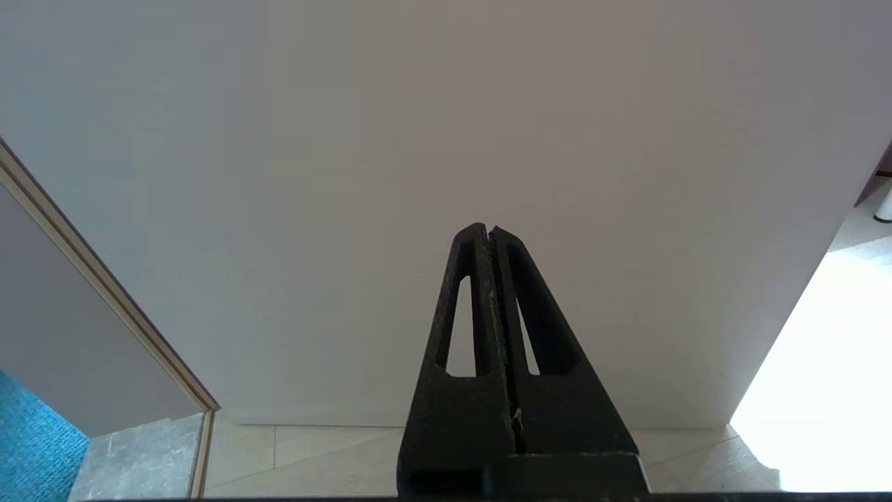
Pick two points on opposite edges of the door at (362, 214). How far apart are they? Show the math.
Physical span ≈ 93.2 cm
Opposite edges: (66, 214), (846, 214)
Span in pixels = 846 − 66 = 780 px
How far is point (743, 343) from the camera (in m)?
0.661
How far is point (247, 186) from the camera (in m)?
0.526
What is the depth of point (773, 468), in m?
0.767
